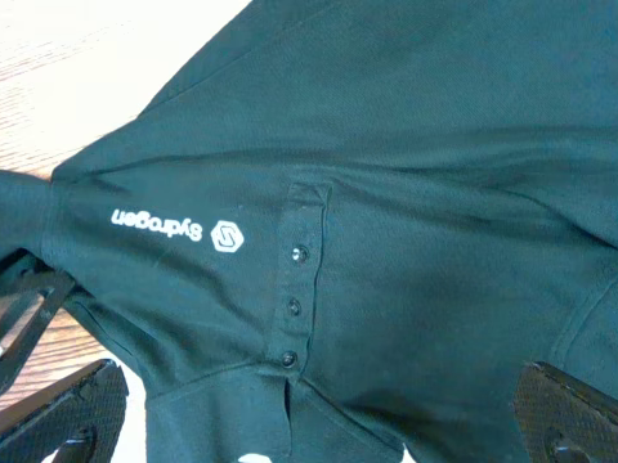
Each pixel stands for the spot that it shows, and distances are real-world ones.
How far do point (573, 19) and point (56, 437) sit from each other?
1.078ft

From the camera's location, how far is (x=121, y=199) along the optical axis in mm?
314

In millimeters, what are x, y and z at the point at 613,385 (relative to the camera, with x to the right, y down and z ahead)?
(190, 96, 254)

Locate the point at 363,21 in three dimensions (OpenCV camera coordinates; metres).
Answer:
(0.038, -0.144, 0.284)

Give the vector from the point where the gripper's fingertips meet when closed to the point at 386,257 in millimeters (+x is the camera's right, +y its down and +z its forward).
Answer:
(50, -17, 181)

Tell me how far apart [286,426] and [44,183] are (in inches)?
10.16

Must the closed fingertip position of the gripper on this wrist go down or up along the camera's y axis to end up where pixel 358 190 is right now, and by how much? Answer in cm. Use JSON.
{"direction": "up", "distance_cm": 6.2}

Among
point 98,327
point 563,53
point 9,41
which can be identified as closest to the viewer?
point 563,53

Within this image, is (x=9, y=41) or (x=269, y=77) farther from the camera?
(x=9, y=41)

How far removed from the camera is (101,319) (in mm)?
316

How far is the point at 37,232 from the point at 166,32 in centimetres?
17.9

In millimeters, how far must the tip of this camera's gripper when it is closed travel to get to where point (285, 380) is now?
208

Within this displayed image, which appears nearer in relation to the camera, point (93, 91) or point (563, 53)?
point (563, 53)

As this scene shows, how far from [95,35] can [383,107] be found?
9.30 inches

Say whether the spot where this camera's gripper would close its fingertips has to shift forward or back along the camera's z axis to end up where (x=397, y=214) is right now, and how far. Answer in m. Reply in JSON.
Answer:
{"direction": "forward", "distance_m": 0.179}

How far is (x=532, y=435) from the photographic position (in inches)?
3.45

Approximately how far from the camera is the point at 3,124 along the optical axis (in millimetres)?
349

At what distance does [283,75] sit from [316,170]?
0.071 meters

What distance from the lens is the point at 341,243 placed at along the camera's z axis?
0.281 metres

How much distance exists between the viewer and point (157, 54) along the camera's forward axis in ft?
1.052

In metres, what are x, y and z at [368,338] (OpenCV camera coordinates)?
(0.041, 0.072, 0.281)

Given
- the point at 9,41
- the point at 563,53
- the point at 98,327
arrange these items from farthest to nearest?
the point at 9,41 → the point at 98,327 → the point at 563,53

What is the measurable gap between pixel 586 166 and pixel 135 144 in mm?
308

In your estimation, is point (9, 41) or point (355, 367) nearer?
point (355, 367)

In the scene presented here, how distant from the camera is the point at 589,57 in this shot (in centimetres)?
25.5

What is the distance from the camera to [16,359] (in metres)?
0.251

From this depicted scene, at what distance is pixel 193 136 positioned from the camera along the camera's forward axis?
0.302m
